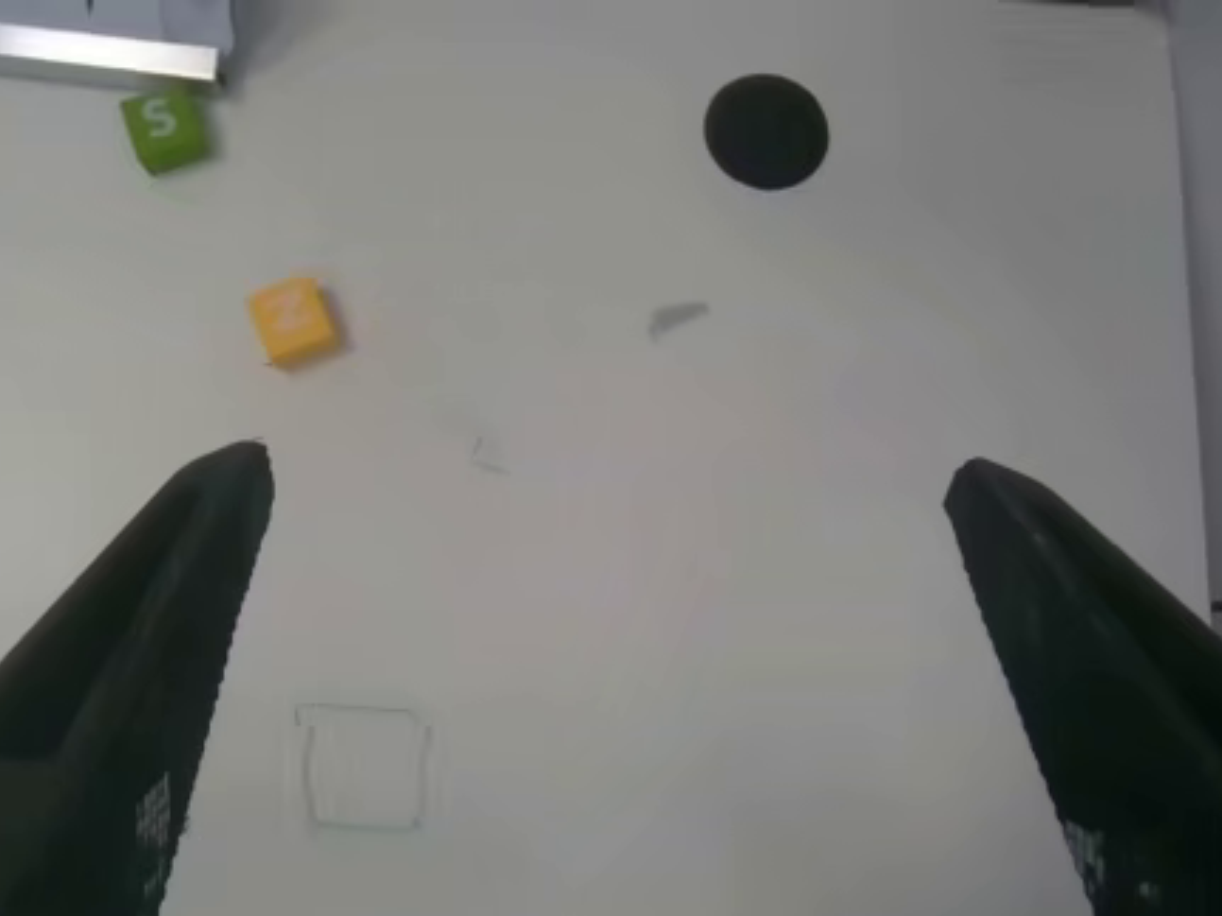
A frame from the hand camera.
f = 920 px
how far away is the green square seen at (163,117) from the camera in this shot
Estimated at 39.9 centimeters.
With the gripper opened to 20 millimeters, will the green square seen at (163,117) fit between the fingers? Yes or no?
no
